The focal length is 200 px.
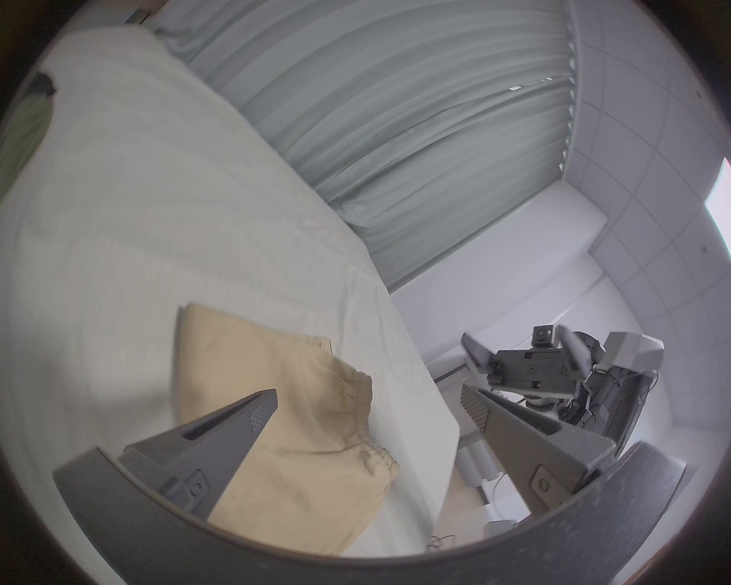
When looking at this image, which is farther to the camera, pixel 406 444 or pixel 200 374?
pixel 406 444

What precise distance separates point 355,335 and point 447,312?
1.78 metres

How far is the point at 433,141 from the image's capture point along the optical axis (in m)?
1.01

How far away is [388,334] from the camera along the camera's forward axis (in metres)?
0.71

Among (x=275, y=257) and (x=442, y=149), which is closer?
(x=275, y=257)

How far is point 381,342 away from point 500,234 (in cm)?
205.6

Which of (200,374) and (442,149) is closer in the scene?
(200,374)

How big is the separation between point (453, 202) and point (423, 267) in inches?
30.03

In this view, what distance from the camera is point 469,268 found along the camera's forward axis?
1942 millimetres

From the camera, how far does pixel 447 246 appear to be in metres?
1.91

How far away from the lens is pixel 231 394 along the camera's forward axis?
133 millimetres

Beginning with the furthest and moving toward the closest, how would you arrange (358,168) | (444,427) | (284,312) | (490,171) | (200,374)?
(490,171), (358,168), (444,427), (284,312), (200,374)

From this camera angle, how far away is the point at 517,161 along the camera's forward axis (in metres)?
1.28

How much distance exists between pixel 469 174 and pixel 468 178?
0.126 feet

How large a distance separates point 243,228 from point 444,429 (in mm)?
881

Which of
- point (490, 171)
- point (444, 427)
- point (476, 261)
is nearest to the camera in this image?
point (444, 427)

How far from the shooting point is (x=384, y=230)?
1.53m

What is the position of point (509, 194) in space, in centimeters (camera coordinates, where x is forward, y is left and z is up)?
(158.7, -145.1, 98.7)

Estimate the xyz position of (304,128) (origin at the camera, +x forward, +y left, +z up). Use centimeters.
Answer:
(79.6, 31.0, 83.1)

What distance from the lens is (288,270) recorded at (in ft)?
1.21

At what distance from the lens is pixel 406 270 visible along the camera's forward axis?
6.640 feet

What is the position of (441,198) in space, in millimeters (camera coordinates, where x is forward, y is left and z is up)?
(1427, -608, 749)

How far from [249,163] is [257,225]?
0.29m
